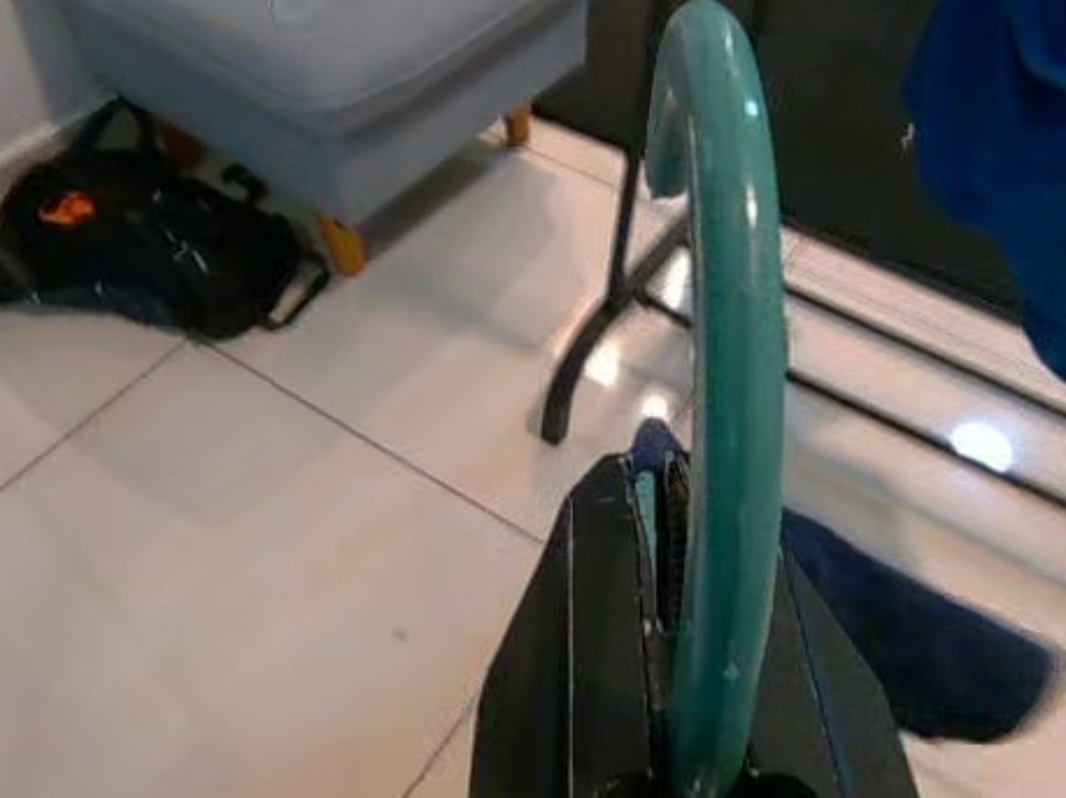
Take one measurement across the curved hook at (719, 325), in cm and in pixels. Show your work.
Physical span ~ 6.0 cm
Endpoints: (707, 2), (736, 774)
Span in the image = sqrt((736 - 707)**2 + (774 - 2)**2) = 773 px
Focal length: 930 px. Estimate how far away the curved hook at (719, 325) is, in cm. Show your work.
Distance from the camera = focal length * physical span / span in the image = 930 * 6.0 / 773 = 7.2 cm
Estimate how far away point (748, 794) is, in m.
0.07
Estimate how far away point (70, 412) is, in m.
1.02
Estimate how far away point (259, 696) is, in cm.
85.7
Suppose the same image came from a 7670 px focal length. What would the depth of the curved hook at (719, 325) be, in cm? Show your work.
Distance from the camera = focal length * physical span / span in the image = 7670 * 6.0 / 773 = 59.5 cm
